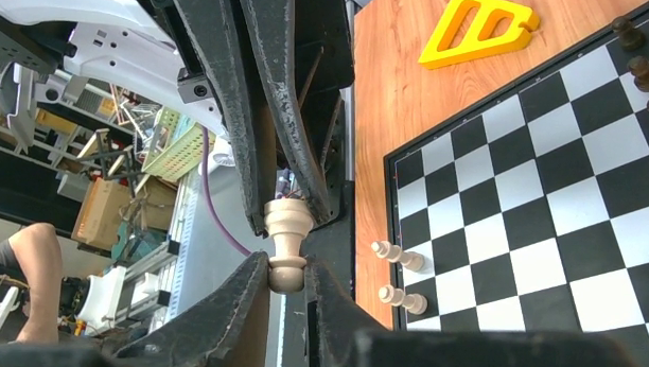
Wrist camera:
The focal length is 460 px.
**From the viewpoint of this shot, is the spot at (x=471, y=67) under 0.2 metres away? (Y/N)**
N

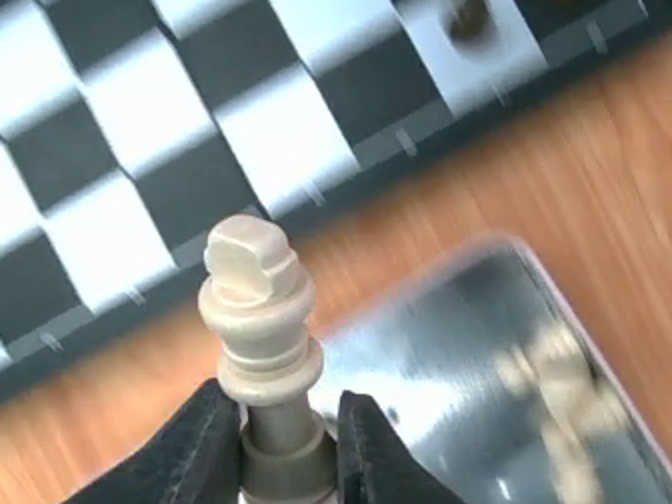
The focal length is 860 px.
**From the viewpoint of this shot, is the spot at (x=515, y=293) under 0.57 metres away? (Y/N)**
Y

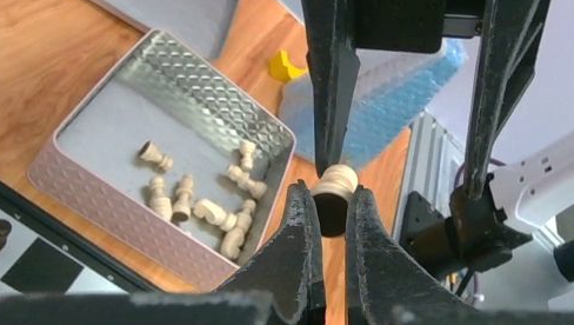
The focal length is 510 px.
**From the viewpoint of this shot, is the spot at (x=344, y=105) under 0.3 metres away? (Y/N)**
Y

